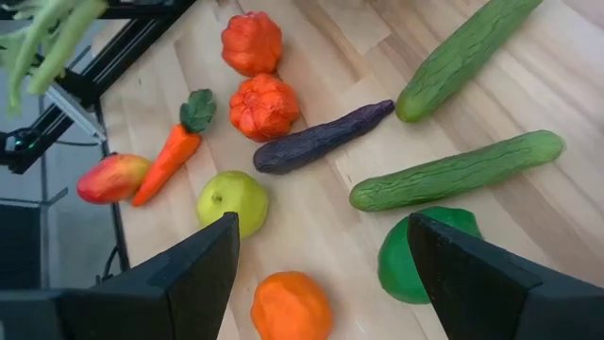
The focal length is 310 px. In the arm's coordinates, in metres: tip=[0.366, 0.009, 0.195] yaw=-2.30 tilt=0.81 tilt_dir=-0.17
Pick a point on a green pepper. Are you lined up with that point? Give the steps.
Green pepper: pixel (397, 270)
Spot straight below the gripper: (418, 251)
Offset right in the picture ≈ -0.009 m
Offset up in the picture ≈ -0.016 m
Picture right, in the arm's axes = (cos(yaw), sin(yaw)) = (cos(-2.30), sin(-2.30)) = (-0.666, -0.746)
Picture up, in the arm's axes = (-sin(yaw), cos(yaw)) = (0.746, -0.666)
Move = offset right · picture right + offset up · picture up = -0.009 · (-0.666, -0.746) + (-0.016) · (0.746, -0.666) = (-0.006, 0.017) m
Goal = tip + move = (0.366, 0.009) + (-0.006, 0.017) = (0.360, 0.026) m
Length of the move = √((-0.006)² + 0.017²) = 0.018 m
Lined up (within 0.02 m)? 0.018 < 0.02, so yes
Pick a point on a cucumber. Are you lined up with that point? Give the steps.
Cucumber: pixel (445, 178)
Spot straight below the gripper: (418, 251)
Offset right in the picture ≈ 0.032 m
Offset up in the picture ≈ 0.057 m
Picture right, in the arm's axes = (cos(yaw), sin(yaw)) = (cos(-2.30), sin(-2.30)) = (-0.666, -0.746)
Picture up, in the arm's axes = (-sin(yaw), cos(yaw)) = (0.746, -0.666)
Move = offset right · picture right + offset up · picture up = 0.032 · (-0.666, -0.746) + 0.057 · (0.746, -0.666) = (0.021, -0.062) m
Goal = tip + move = (0.366, 0.009) + (0.021, -0.062) = (0.387, -0.053) m
Length of the move = √(0.021² + (-0.062)²) = 0.065 m
Lined up (within 0.02 m)? 0.065 ≥ 0.02, so no
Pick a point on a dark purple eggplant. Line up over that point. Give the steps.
Dark purple eggplant: pixel (286, 154)
Spot straight below the gripper: (418, 251)
Offset right in the picture ≈ -0.122 m
Offset up in the picture ≈ 0.103 m
Picture right, in the arm's axes = (cos(yaw), sin(yaw)) = (cos(-2.30), sin(-2.30)) = (-0.666, -0.746)
Picture up, in the arm's axes = (-sin(yaw), cos(yaw)) = (0.746, -0.666)
Move = offset right · picture right + offset up · picture up = -0.122 · (-0.666, -0.746) + 0.103 · (0.746, -0.666) = (0.158, 0.022) m
Goal = tip + move = (0.366, 0.009) + (0.158, 0.022) = (0.524, 0.031) m
Length of the move = √(0.158² + 0.022²) = 0.160 m
Lined up before the move (within 0.02 m)? 0.160 ≥ 0.02, so no
